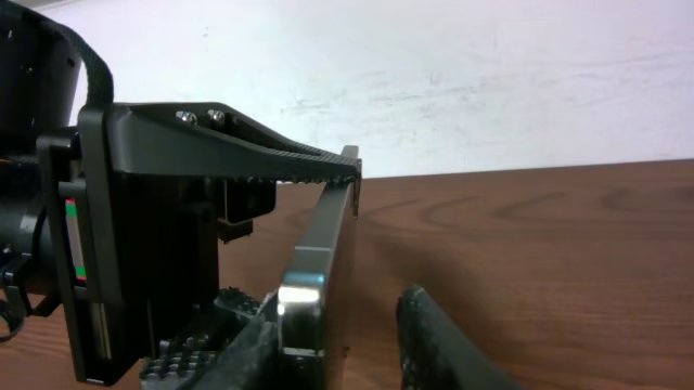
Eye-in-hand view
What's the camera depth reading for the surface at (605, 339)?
about 322 millimeters
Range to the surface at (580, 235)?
about 424 millimeters
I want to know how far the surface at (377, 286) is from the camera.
about 427 millimeters
